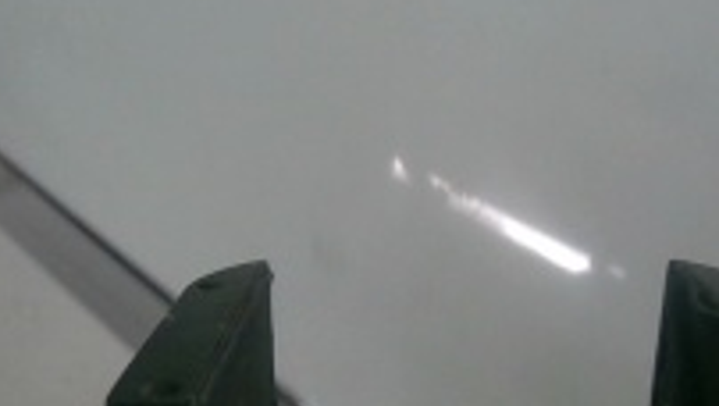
> Estimate the distance from the camera to the point at column 72, row 233.
313 mm.
> Estimate the distance from the camera to the point at column 599, row 272.
183 mm.
> Estimate the distance from the camera to the point at column 80, row 90.
292 mm.
